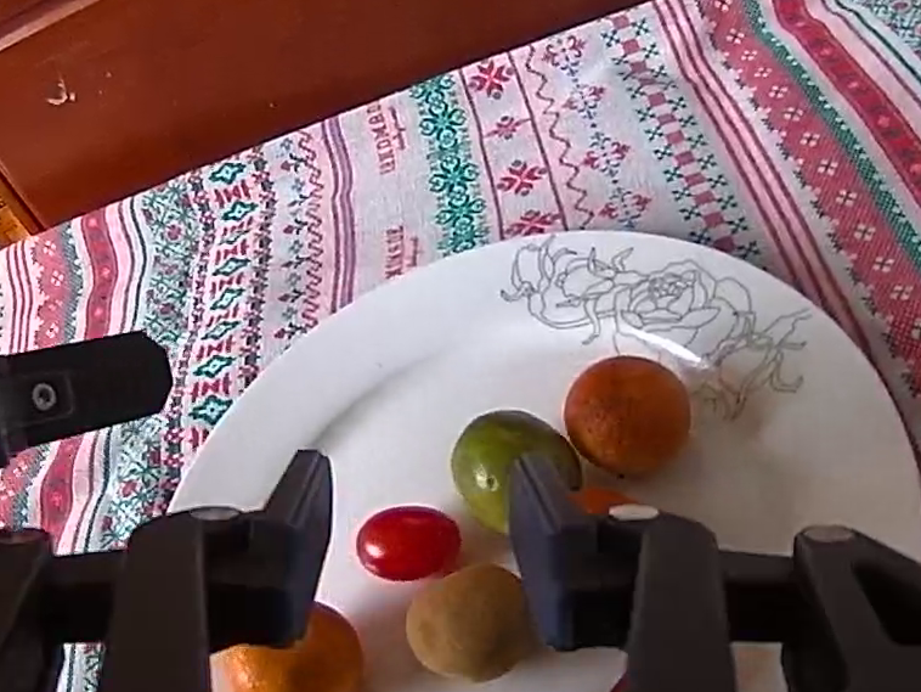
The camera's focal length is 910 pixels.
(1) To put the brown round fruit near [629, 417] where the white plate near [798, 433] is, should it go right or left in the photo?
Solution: right
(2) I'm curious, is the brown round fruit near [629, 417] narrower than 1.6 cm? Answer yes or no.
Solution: no
